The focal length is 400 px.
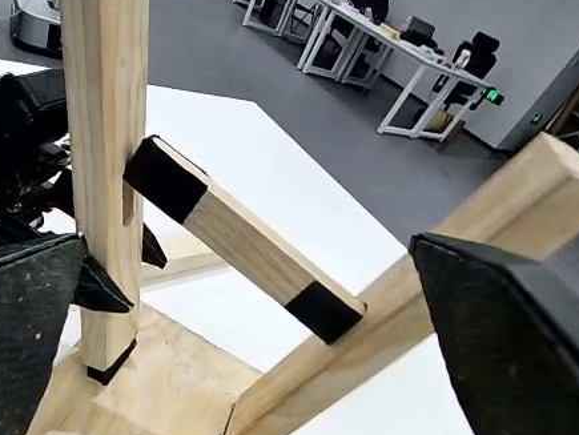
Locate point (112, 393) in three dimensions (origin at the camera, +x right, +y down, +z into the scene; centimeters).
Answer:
(-11.7, 11.7, 25.8)

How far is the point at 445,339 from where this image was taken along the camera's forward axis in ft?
0.295

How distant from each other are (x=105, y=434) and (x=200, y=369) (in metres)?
0.080

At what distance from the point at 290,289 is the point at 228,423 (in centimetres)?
14.0

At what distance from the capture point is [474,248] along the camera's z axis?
0.087 metres

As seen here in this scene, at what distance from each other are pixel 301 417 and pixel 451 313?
16.9 centimetres

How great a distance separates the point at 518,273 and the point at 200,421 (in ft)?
0.846

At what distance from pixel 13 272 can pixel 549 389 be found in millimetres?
93

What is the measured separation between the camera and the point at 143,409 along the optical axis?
260 mm

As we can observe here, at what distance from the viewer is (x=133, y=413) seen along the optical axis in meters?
0.256

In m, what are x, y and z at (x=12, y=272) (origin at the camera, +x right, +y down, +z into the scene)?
(-0.050, 0.010, 0.069)

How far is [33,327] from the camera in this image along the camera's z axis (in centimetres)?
7.7

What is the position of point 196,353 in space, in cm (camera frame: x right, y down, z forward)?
(-7.4, 10.7, 31.3)

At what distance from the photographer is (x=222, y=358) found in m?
0.320

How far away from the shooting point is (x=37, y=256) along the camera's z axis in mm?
78

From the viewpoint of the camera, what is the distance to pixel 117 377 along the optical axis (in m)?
0.268

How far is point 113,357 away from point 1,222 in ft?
0.356

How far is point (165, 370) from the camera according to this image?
0.288 meters
